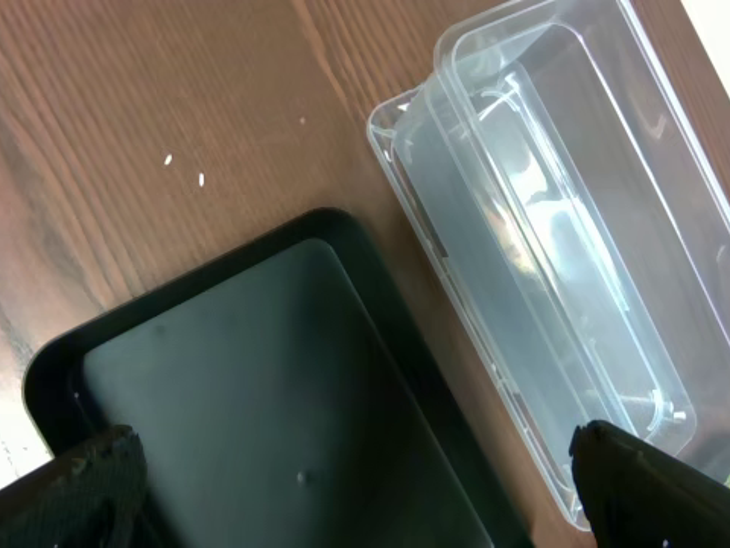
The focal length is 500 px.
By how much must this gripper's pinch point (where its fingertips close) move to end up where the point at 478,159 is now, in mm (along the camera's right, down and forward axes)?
(59, -91, 152)

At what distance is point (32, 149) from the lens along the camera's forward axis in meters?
0.267

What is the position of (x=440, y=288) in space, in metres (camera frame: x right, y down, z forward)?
(0.051, 0.010, 0.337)

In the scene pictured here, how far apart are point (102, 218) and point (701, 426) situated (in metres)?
0.428

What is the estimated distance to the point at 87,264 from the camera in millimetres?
269

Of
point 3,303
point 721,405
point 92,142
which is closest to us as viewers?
point 3,303

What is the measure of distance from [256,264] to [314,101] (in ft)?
0.380

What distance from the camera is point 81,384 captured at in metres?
0.259

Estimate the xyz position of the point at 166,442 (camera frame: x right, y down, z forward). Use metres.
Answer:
(-0.110, 0.093, 0.269)

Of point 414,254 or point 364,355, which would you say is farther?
point 414,254

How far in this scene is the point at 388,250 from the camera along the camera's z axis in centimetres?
32.8

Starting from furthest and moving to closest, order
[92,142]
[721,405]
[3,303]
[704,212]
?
[721,405]
[704,212]
[92,142]
[3,303]

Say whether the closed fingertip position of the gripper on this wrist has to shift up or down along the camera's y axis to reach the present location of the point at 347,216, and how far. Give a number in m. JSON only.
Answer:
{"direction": "up", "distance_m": 0.069}

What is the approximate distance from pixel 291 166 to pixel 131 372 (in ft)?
0.505

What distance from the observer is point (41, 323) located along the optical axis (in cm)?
25.8

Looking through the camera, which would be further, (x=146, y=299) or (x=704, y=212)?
(x=704, y=212)

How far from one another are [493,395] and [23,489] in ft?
1.013

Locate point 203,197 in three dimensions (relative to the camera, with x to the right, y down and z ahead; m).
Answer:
(-0.097, -0.046, 0.294)

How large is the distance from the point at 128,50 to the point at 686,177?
346 millimetres

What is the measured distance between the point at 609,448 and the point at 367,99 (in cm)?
29.9

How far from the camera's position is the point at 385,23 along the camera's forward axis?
0.350 metres

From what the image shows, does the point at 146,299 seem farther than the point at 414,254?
No

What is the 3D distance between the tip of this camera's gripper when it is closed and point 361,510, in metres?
0.232

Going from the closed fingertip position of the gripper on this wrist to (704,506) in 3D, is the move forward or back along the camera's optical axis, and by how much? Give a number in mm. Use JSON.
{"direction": "back", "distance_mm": 33}

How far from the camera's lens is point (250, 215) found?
11.88 inches

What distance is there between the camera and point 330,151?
32.4cm

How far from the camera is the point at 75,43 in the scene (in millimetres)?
281
